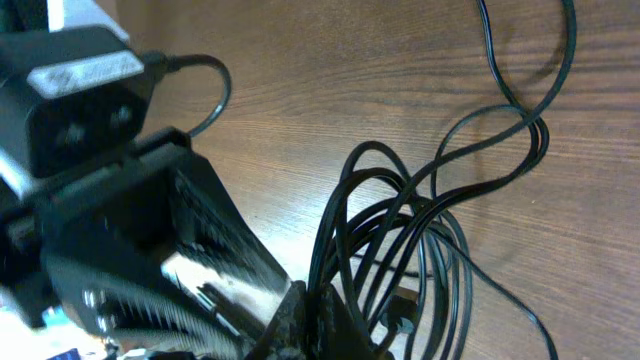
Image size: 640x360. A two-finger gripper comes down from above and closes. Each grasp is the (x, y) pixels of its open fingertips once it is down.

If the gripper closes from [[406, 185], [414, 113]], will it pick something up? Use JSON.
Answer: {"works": false, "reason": "misses"}

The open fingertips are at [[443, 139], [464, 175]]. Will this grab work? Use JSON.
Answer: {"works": true}

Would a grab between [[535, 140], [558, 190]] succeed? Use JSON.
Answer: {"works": false, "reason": "misses"}

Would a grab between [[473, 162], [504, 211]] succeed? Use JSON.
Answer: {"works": true}

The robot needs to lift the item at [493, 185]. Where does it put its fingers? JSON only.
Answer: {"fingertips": [[482, 162], [503, 206]]}

